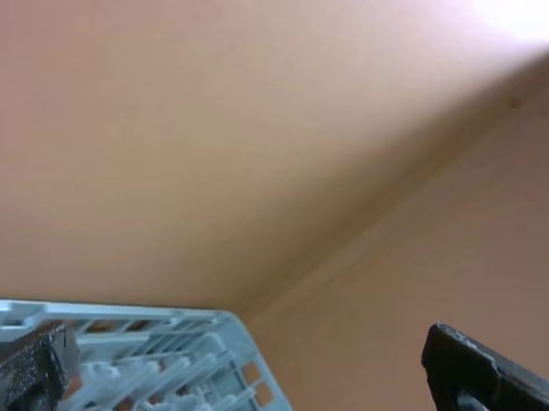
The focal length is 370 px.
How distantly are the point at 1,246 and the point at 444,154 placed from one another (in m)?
0.561

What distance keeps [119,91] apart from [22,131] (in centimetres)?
5.1

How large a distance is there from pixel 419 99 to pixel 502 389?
366 millimetres

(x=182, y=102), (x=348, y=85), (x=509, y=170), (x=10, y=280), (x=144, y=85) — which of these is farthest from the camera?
(x=509, y=170)

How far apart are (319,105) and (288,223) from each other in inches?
7.48

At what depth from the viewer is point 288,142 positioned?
31.6cm

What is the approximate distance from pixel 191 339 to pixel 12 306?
0.898 feet

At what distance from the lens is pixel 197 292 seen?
456 millimetres

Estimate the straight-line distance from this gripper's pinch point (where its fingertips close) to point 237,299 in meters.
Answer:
0.478

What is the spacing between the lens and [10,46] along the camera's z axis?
0.142 meters

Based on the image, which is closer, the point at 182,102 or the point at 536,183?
the point at 182,102

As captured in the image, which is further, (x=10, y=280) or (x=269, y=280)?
(x=269, y=280)

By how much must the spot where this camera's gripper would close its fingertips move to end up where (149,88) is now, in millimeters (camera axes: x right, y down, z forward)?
(-61, -98, 102)

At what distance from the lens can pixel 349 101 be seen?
0.317m

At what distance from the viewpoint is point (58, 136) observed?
0.185 metres

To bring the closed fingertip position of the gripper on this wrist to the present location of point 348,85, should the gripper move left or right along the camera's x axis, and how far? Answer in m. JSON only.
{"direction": "right", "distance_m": 0.065}

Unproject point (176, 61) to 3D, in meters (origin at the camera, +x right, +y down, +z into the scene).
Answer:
(-0.052, -0.077, 0.193)

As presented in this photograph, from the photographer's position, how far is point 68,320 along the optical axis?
0.308 metres

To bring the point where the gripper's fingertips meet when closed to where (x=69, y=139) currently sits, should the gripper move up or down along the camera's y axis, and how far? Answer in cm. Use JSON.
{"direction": "up", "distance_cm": 7.0}

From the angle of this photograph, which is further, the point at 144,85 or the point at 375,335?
the point at 375,335

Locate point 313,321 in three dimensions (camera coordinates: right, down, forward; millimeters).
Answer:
(65, 195, 630)

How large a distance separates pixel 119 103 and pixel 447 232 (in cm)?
52.9

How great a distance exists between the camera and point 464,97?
0.457 m

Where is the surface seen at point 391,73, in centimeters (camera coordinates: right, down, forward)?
(9.9, -11.2, 32.2)

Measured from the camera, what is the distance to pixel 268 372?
525 mm

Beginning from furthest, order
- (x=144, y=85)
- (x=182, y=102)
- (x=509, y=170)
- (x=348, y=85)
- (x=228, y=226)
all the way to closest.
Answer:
(x=509, y=170)
(x=228, y=226)
(x=348, y=85)
(x=182, y=102)
(x=144, y=85)

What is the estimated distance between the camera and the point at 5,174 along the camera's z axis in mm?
181
